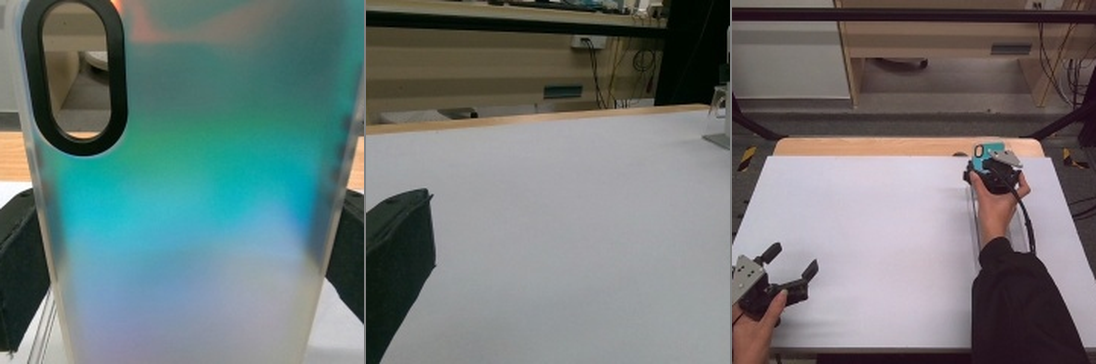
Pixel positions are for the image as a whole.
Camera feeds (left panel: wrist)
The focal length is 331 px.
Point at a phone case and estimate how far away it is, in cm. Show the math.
Position in the image: (193, 188)
Opposite edges: (32, 182), (346, 182)
Size in the image = 346 - 32 = 314 px
True size ~ 6.7 cm
Distance from the camera = focal length * true size / size in the image = 331 * 6.7 / 314 = 7.1 cm
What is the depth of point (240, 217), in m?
0.07
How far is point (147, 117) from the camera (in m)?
0.06
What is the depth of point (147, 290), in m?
0.08
